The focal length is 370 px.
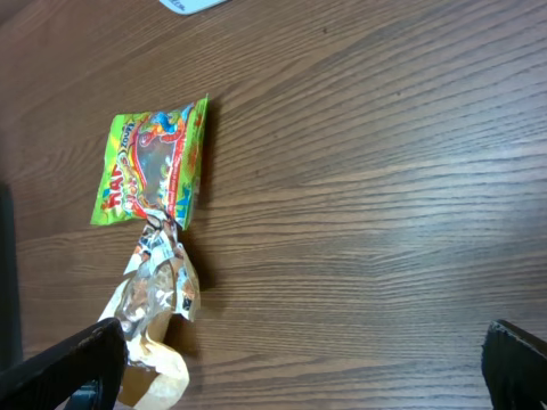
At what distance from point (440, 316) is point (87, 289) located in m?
0.472

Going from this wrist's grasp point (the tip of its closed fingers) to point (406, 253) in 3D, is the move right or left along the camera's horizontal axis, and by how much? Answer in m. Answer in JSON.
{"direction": "right", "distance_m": 0.104}

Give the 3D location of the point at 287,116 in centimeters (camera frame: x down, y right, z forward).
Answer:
(-8.7, 1.5, 36.2)

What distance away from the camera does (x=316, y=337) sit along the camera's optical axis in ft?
1.135

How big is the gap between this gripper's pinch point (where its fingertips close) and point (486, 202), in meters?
0.234

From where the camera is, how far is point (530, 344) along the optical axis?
0.073m

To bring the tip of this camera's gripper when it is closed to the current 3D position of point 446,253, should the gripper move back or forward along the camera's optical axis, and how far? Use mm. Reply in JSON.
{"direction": "forward", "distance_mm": 188}

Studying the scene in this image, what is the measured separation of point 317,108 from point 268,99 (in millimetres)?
57

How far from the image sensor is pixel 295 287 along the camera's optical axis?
0.358 m

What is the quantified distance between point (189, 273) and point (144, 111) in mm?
220

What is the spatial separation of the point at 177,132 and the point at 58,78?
31.5cm

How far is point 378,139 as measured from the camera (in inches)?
12.32

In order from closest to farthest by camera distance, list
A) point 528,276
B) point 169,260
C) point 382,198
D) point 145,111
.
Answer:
point 528,276 → point 382,198 → point 169,260 → point 145,111

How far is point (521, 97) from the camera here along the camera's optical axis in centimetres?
25.5

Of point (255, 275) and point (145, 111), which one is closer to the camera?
point (255, 275)

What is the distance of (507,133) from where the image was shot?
0.260 metres

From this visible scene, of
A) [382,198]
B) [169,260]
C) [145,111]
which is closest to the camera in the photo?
[382,198]

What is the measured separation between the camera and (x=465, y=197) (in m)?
0.276

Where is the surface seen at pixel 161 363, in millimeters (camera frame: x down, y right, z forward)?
(166, -116, 395)

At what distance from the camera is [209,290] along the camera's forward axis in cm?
41.8

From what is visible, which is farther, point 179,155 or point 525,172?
point 179,155

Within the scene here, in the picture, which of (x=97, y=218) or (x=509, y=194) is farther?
(x=97, y=218)

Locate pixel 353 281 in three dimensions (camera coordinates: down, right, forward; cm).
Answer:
(6.8, 7.2, 32.5)

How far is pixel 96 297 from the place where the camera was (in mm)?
531

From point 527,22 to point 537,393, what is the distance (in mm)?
282

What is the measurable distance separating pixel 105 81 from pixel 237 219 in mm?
291

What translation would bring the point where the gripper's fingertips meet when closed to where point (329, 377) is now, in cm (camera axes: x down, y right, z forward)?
(12.5, 4.5, 24.3)
